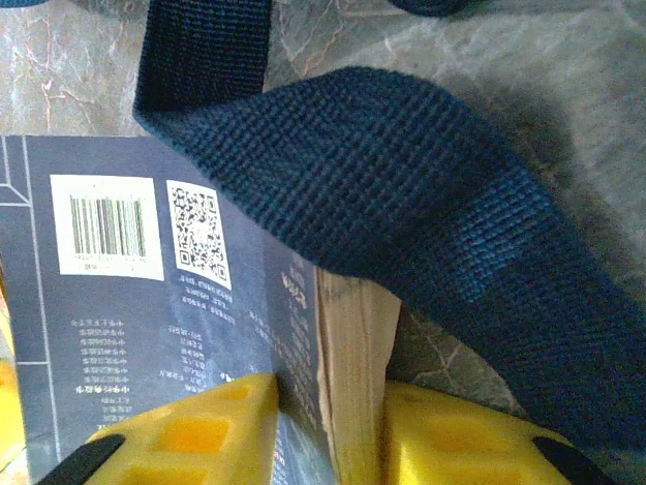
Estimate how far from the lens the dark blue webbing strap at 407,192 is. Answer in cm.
6.0 centimetres

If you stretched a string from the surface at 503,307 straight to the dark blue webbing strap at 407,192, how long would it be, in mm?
24 millimetres

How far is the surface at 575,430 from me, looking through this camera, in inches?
2.5 inches

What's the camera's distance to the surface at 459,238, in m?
0.062 metres

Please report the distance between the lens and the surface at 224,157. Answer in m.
0.066 metres

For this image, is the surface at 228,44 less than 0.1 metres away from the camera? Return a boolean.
true

